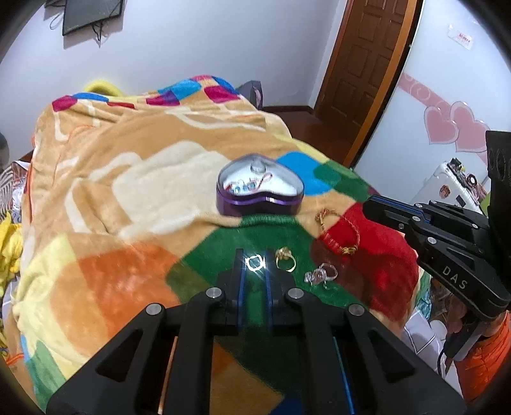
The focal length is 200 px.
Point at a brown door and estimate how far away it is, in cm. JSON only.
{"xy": [367, 64], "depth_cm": 121.6}
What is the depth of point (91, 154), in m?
0.237
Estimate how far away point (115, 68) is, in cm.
76.6
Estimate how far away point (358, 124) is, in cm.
158.1
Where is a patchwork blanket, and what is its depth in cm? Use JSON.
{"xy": [127, 198], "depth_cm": 21.1}
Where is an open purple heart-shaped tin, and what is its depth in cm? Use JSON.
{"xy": [230, 201], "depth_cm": 20.4}
